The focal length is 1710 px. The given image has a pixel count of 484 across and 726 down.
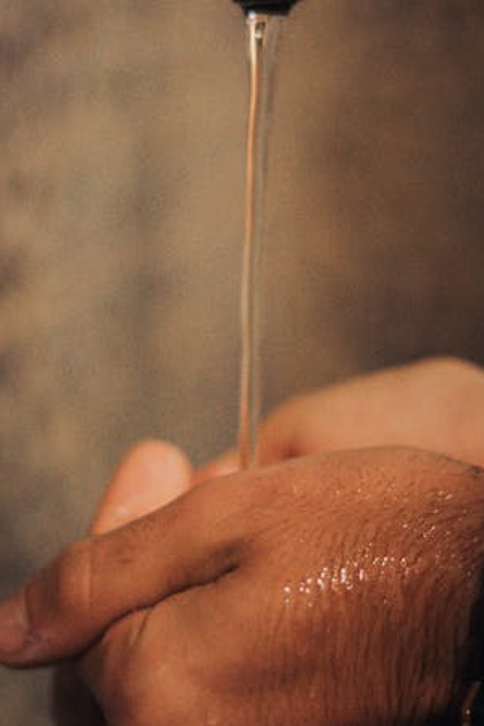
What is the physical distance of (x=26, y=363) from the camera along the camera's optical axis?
990 mm

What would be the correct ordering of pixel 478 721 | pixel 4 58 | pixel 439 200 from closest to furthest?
1. pixel 478 721
2. pixel 4 58
3. pixel 439 200

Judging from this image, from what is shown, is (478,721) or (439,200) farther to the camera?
(439,200)

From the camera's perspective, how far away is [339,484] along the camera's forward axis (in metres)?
0.62

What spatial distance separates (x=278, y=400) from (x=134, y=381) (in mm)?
174

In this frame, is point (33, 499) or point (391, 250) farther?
point (391, 250)

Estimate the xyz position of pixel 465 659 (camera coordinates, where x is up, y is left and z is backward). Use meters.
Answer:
(-0.10, -0.07, -0.58)

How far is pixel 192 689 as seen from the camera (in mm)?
618

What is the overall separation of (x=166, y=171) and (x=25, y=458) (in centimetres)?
23

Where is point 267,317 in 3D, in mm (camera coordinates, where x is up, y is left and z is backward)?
(34, -19, -1270)

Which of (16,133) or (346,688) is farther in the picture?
(16,133)

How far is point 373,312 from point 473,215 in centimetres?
10

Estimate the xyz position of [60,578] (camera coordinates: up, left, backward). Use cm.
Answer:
(-8, 7, -67)

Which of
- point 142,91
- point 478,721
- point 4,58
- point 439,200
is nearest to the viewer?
point 478,721

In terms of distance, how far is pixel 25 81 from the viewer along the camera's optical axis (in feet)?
3.08

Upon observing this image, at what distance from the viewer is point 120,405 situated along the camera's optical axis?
1.12m

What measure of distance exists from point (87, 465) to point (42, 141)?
0.23m

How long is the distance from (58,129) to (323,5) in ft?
1.08

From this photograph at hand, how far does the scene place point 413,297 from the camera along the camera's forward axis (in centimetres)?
129

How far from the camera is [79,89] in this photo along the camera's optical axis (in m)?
1.01

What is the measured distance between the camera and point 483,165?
1267 millimetres

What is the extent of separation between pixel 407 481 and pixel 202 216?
0.58 m

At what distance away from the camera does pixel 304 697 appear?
607 millimetres
